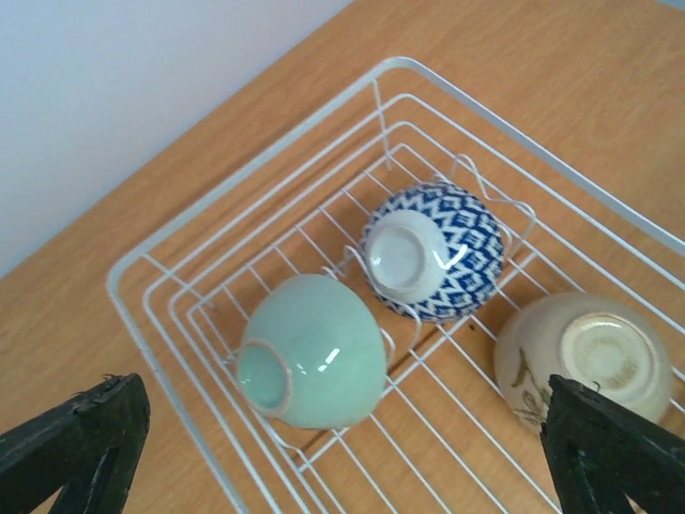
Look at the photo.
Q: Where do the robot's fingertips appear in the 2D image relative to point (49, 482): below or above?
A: Above
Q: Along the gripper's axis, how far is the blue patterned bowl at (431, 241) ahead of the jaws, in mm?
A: Approximately 197 millimetres
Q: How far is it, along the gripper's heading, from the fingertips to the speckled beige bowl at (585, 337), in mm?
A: Approximately 155 millimetres
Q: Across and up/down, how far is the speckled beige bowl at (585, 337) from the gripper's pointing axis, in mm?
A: Right: 160 millimetres, down: 98 millimetres
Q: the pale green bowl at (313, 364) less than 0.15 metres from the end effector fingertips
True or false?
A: False
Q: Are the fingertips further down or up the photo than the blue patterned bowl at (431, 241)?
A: Down
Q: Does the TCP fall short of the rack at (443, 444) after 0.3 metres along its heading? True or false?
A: False
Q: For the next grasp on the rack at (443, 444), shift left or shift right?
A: Right
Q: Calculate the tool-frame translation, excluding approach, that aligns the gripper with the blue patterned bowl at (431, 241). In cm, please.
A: Right: 6.1 centimetres, down: 4.8 centimetres
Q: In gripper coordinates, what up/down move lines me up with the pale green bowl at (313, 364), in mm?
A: Down: 116 millimetres
